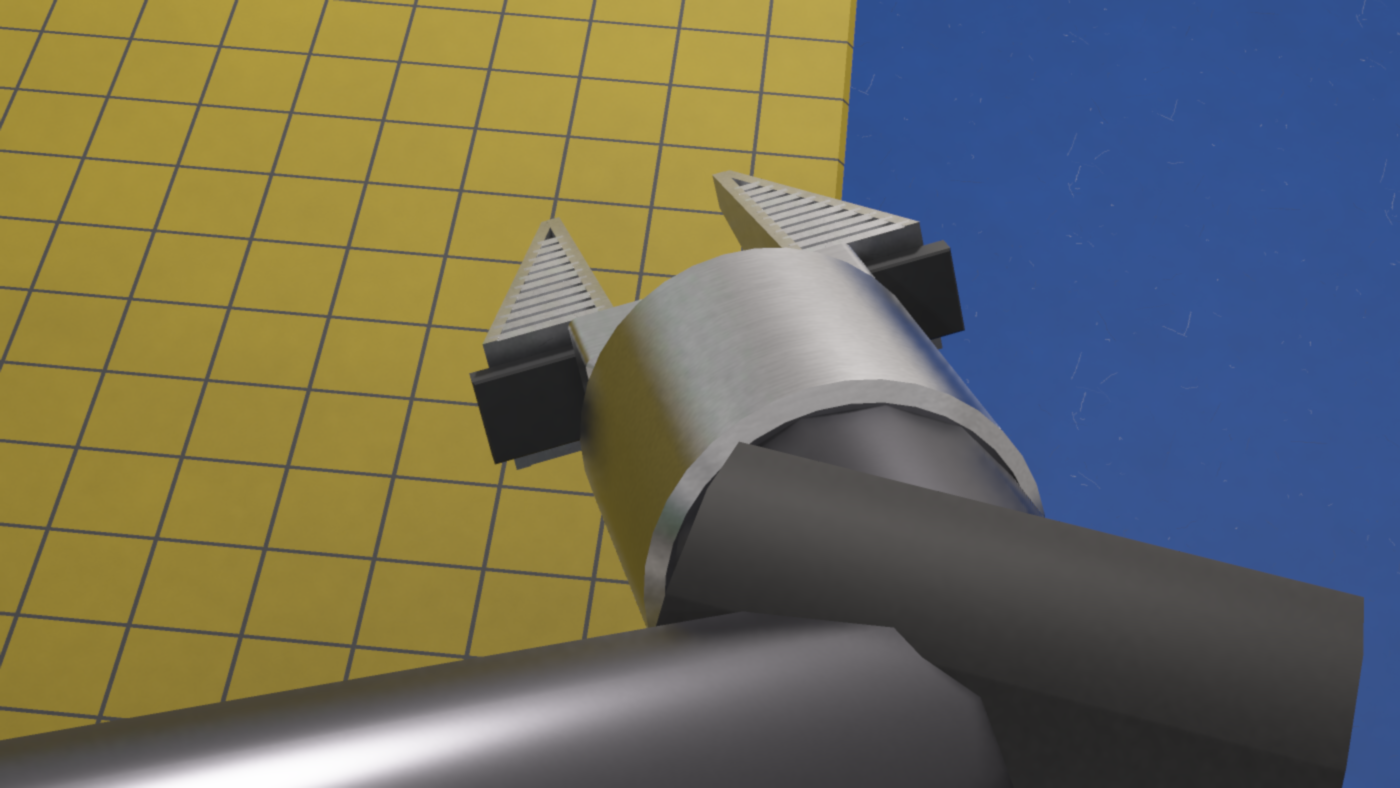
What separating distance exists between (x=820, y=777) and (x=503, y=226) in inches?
17.12

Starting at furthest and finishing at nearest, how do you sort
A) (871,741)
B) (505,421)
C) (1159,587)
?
(505,421) → (1159,587) → (871,741)

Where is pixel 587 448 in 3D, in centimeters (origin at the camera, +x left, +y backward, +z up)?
(2.2, -47.3, -1.0)

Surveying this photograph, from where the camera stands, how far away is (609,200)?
28.69 inches

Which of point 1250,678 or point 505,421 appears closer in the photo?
point 1250,678

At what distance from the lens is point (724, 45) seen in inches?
30.72

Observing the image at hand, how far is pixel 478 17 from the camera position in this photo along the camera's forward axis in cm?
78.6

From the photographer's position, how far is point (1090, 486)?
1.616 m

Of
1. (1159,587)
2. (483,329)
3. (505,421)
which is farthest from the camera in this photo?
(483,329)

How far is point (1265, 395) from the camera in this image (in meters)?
1.678

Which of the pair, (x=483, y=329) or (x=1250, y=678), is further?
(x=483, y=329)

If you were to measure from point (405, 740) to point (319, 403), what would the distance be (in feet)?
1.319

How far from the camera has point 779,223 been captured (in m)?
0.547

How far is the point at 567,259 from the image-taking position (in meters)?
0.561

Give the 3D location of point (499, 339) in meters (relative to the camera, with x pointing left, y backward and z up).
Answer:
(0.042, -0.513, 0.011)

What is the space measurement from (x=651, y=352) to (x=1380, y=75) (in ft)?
5.183

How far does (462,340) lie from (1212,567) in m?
0.368

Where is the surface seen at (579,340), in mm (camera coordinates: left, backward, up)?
(24, -493, 11)

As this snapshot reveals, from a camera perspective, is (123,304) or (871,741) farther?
(123,304)

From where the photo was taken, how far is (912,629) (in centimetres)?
33.0

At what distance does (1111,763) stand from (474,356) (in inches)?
15.17

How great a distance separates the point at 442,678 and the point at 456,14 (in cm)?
51.9

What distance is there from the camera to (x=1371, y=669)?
152.0cm
